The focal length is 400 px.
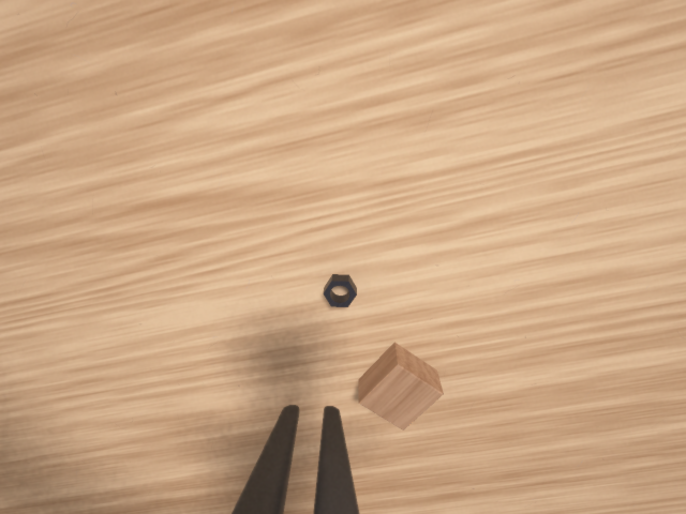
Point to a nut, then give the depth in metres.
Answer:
[340, 299], 0.268 metres

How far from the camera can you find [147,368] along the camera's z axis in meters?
0.304

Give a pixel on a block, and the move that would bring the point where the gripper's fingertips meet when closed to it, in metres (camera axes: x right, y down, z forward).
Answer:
(399, 387), offset (0.047, 0.043, 0.153)

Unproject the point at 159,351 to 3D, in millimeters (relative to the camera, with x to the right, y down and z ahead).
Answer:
(-136, 70, 297)

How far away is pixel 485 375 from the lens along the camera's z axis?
0.965 ft

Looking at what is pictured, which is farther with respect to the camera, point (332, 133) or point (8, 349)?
point (8, 349)

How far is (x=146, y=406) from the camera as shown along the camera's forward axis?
12.53 inches

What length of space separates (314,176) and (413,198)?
6.2 centimetres

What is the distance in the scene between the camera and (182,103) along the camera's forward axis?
0.749 ft

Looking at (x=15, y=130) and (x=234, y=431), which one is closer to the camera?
(x=15, y=130)

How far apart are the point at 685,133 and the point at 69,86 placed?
1.142 feet

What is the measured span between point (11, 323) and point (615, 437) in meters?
0.464

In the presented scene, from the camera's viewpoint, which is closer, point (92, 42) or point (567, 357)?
point (92, 42)

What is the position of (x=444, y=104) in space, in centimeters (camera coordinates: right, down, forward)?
(5.6, -8.5, 22.3)

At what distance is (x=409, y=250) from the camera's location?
25.8 centimetres

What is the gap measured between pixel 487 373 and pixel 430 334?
55 millimetres

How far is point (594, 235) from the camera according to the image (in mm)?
250

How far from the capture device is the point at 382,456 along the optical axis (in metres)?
0.330

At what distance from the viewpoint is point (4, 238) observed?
0.871 ft
